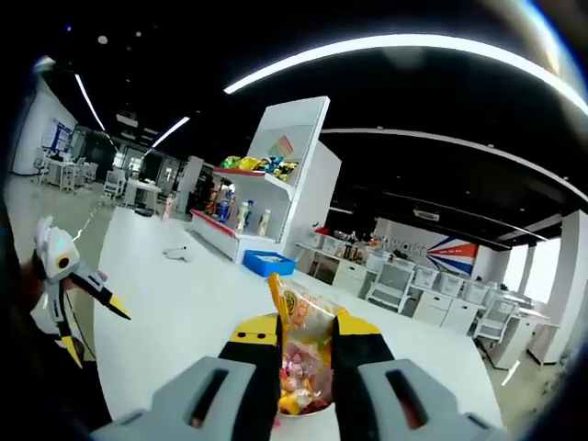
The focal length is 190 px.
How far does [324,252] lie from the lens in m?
2.809

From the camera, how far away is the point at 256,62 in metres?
1.821

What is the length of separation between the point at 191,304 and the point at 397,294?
2.191 metres

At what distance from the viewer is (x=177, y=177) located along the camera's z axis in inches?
245.38

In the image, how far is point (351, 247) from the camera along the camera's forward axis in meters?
2.622

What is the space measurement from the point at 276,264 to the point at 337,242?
5.891 feet

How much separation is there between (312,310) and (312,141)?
137.4 cm

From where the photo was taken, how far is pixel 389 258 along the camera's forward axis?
2.208 meters

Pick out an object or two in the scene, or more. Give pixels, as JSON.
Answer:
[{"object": "clear marshmallow bag", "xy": [304, 355]}]

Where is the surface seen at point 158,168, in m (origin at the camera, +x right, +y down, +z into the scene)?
(-5.241, -1.914, 5.410)

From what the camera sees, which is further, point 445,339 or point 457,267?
point 457,267

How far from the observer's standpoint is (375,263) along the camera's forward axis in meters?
2.245

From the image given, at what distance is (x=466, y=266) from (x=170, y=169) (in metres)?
12.037

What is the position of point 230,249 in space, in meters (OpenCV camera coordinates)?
(-0.425, 0.165, 1.069)

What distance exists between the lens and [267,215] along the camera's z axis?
1.282 metres

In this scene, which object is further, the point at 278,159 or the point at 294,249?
the point at 294,249

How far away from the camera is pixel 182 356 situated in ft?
0.874

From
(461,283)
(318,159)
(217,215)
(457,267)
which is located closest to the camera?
(217,215)
